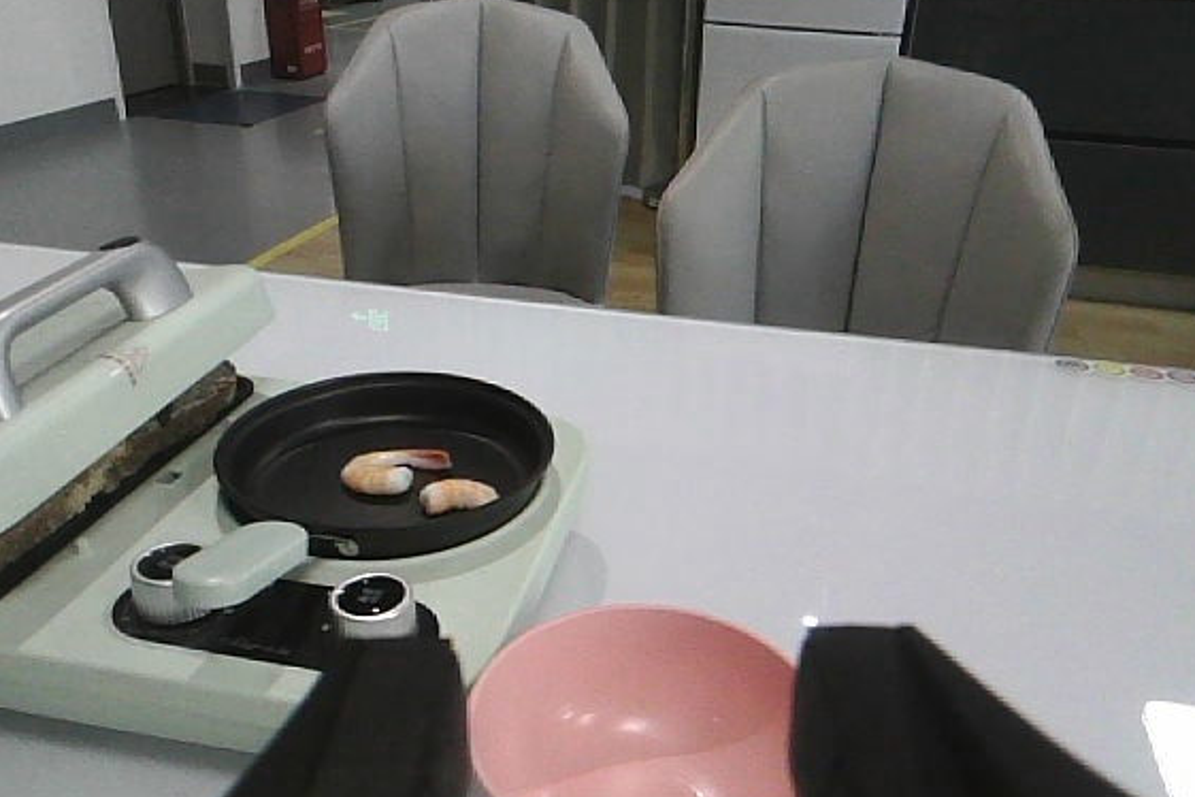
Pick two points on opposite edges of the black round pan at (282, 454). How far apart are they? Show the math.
Actual size ≈ 15.7 cm
Opposite edges: (216, 465), (546, 465)
Size in the image = 546 − 216 = 330 px
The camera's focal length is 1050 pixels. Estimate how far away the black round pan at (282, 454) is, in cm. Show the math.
Distance from the camera = focal length × actual size / size in the image = 1050 × 15.7 / 330 = 50.0 cm
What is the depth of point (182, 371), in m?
0.506
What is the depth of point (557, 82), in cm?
172.1
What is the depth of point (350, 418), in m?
0.581
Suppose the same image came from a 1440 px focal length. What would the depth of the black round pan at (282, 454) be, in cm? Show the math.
Distance from the camera = focal length × actual size / size in the image = 1440 × 15.7 / 330 = 68.5 cm
